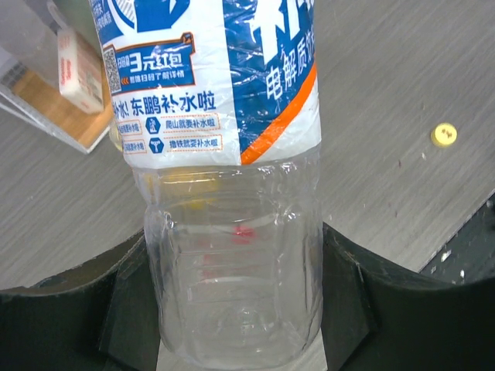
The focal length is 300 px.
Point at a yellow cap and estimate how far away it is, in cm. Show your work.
Pixel: (444, 135)
Edge pixels: (435, 144), (453, 126)
Apparent size = √((453 − 435)² + (144 − 126)²) = 25 px
Physical size ≈ 3.5 cm
Distance = focal length × physical size ÷ apparent size = 300 × 3.5 ÷ 25 = 42.0 cm
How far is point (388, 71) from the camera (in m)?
0.46
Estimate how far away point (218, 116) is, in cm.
7.5
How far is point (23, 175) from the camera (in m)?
0.48
